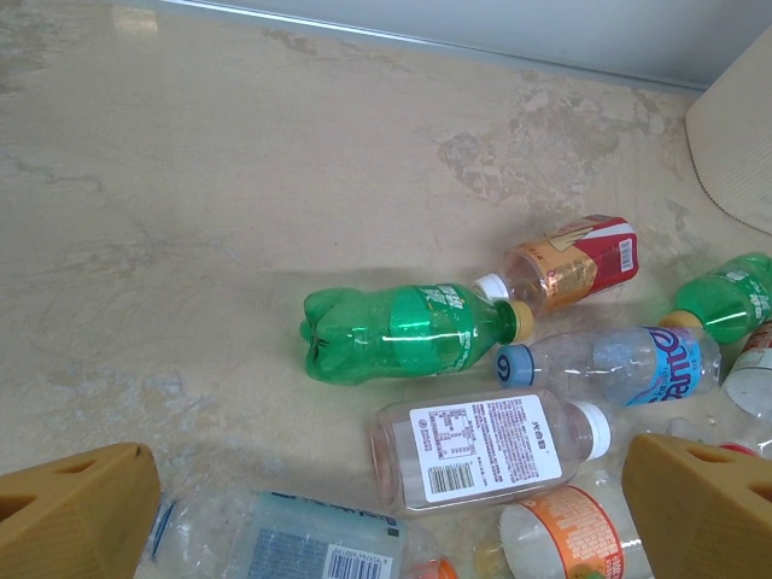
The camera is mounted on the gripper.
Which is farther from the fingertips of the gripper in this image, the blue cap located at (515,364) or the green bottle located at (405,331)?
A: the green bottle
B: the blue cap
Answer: B
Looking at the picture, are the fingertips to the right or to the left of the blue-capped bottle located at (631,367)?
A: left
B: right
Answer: A
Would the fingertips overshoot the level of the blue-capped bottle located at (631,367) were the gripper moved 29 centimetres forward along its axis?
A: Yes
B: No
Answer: A
